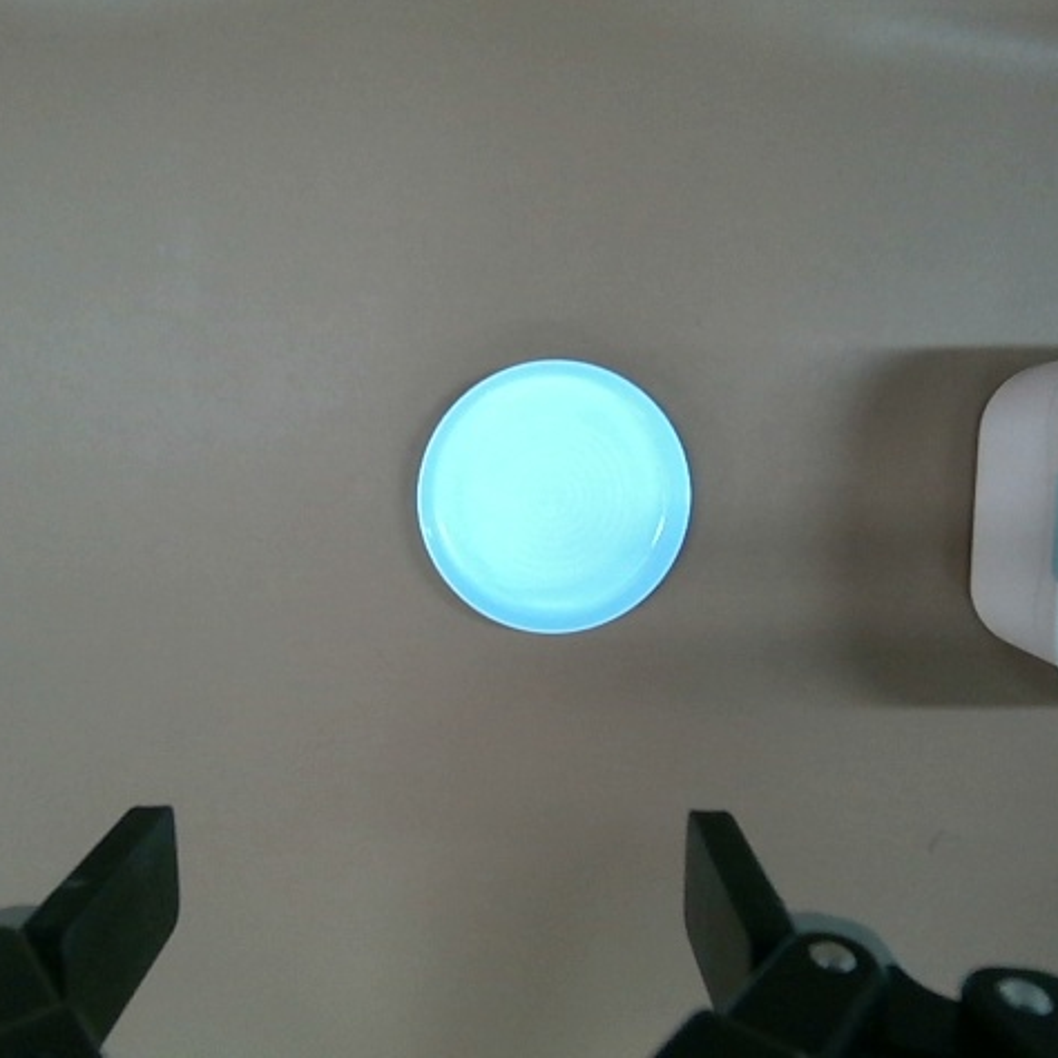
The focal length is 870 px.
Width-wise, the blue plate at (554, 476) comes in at 0.186 m.
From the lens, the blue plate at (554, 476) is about 0.600 m away.
